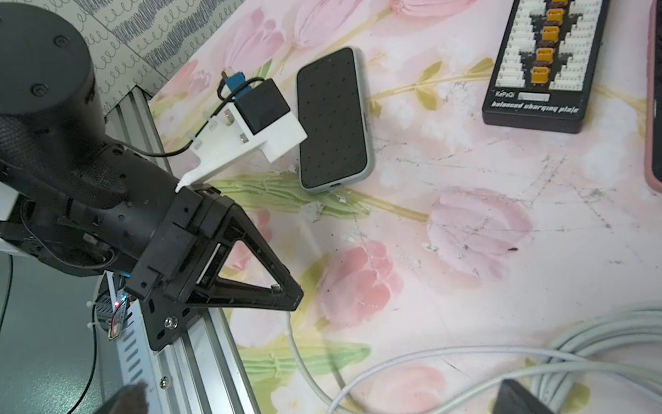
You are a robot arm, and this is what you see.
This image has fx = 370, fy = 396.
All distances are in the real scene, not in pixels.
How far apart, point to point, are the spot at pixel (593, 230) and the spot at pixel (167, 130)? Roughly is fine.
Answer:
0.49 m
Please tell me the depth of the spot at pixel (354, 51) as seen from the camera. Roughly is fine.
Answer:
0.40 m
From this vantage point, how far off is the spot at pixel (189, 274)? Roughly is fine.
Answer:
0.22 m
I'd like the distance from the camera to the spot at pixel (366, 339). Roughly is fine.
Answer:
0.29 m
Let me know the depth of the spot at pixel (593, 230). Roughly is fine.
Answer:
0.25 m
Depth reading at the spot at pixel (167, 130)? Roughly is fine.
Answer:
0.51 m
